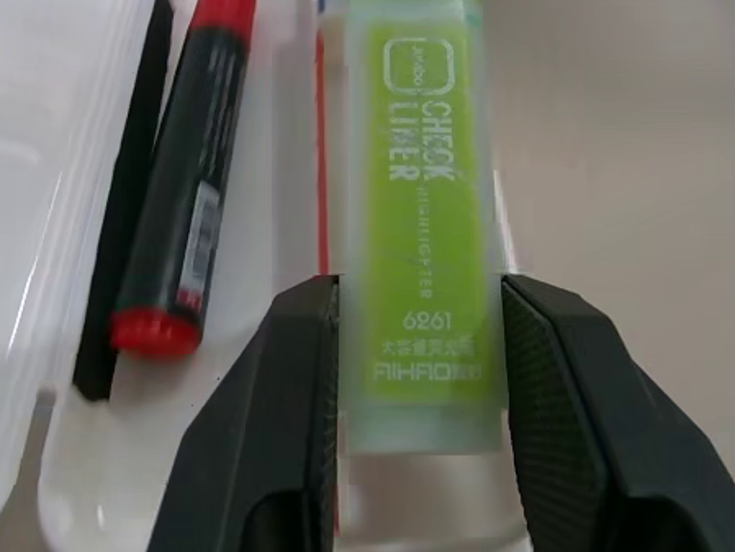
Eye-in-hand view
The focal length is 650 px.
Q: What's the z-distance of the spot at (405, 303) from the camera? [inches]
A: 3.7 inches
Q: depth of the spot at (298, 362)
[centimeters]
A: 7.2 centimeters
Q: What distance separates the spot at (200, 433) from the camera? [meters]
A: 0.065 meters
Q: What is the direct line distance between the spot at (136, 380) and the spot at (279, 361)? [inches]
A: 2.8 inches
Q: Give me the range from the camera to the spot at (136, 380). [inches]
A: 5.3 inches
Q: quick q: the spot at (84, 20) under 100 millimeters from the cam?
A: No
